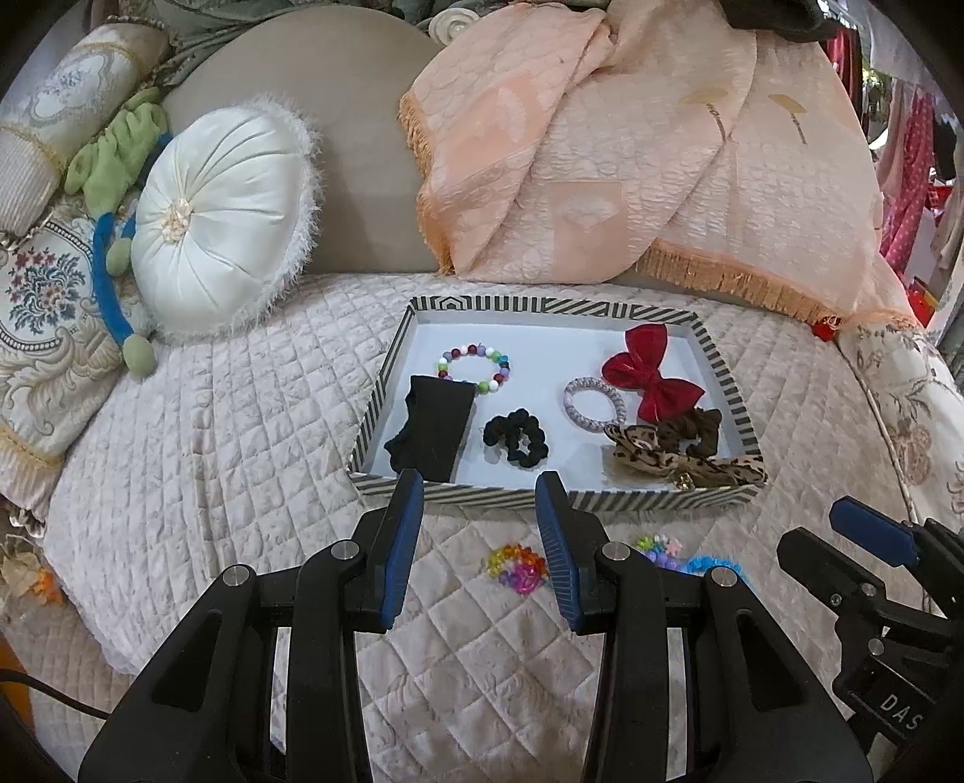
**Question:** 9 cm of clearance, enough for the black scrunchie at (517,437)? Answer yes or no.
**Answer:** Yes.

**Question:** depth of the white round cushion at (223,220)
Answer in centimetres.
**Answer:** About 36.3 cm.

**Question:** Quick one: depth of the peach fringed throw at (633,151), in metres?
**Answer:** About 0.350 m.

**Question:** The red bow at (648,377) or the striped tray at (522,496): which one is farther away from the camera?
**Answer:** The red bow.

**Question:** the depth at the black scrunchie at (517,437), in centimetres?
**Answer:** About 29.7 cm.

